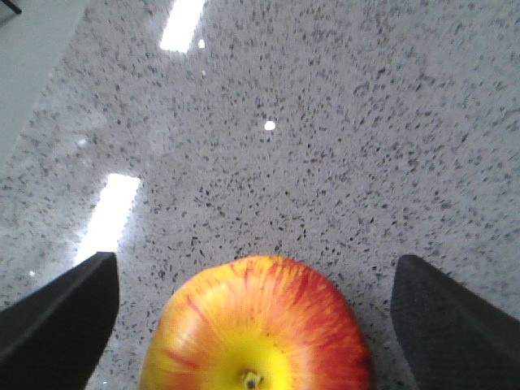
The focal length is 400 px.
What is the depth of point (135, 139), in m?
0.211
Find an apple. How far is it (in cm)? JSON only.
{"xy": [261, 322], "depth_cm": 11.4}
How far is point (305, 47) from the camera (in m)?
0.227
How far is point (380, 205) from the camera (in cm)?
18.9
